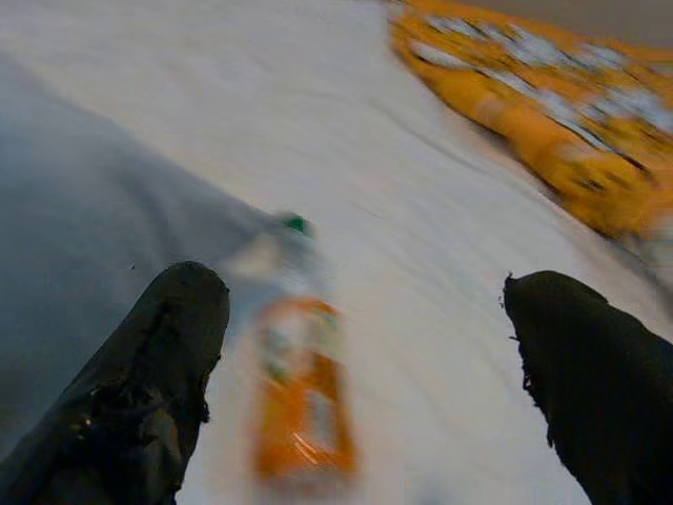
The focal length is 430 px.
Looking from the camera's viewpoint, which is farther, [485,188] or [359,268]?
[485,188]

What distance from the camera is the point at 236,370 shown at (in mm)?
259

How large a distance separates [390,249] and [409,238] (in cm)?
2.7

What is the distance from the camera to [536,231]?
0.432 metres

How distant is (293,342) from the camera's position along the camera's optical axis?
23.5 cm

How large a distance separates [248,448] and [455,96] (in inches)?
21.31

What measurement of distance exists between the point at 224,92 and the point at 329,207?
24.4 centimetres

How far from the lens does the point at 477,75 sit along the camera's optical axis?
612 millimetres

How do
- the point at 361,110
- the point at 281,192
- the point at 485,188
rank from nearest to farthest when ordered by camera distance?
the point at 281,192 → the point at 485,188 → the point at 361,110

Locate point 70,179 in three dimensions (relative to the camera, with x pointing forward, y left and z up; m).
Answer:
(0.182, 0.112, 0.030)

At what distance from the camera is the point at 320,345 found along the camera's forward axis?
0.239m

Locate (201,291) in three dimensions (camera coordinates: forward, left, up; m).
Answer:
(0.090, 0.028, -0.009)

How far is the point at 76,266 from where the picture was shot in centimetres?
17.3

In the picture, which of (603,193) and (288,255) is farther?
(603,193)

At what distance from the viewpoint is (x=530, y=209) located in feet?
1.503

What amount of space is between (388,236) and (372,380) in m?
0.148

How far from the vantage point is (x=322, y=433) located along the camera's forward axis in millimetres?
203
